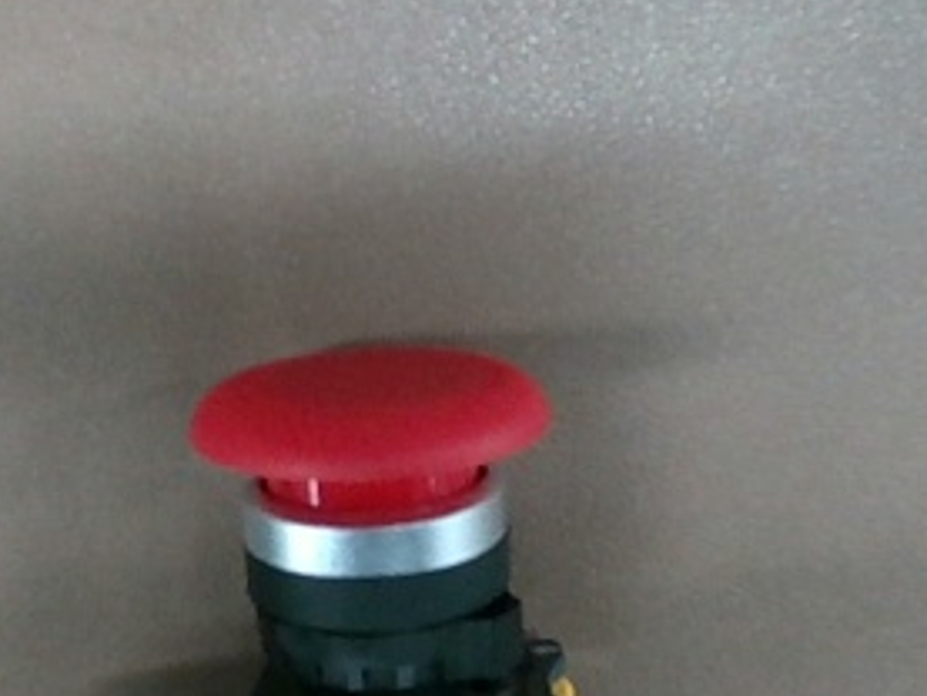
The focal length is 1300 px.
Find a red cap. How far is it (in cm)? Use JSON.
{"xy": [376, 429], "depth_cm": 14.1}
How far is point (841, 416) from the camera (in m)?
0.164
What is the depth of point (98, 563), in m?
0.169
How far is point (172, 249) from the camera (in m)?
0.163
